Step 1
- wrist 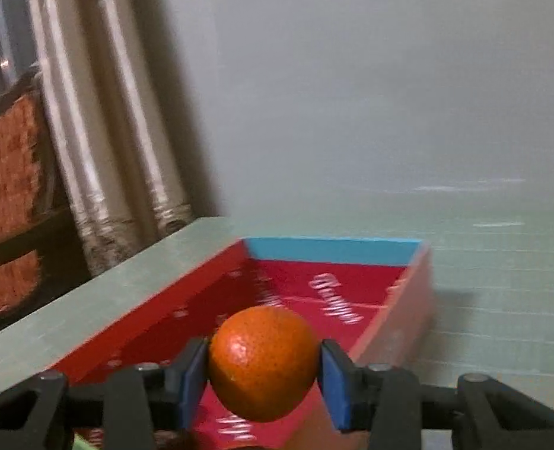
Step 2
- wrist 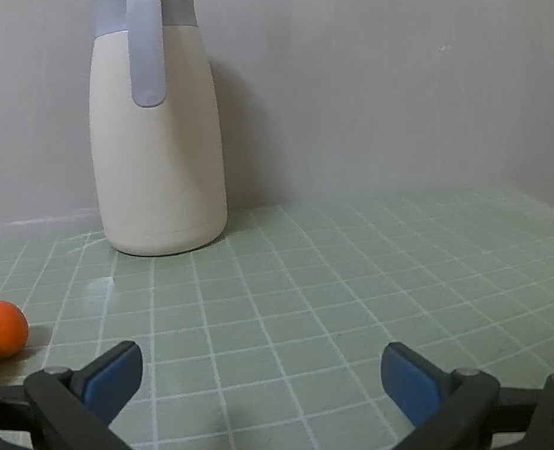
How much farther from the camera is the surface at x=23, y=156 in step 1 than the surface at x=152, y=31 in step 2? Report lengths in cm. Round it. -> 55cm.
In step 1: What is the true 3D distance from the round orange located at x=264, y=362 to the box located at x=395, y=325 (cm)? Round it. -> ~14cm.
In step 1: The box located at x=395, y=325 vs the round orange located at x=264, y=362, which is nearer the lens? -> The round orange.
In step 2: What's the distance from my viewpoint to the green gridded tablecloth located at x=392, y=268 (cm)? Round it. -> ~36cm.
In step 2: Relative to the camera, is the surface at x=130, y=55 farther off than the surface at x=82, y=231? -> No.
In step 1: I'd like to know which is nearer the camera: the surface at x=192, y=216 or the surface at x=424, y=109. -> The surface at x=424, y=109.
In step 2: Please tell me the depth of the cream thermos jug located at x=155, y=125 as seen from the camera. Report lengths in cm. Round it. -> ~36cm.
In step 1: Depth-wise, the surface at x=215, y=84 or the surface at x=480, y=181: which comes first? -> The surface at x=480, y=181.
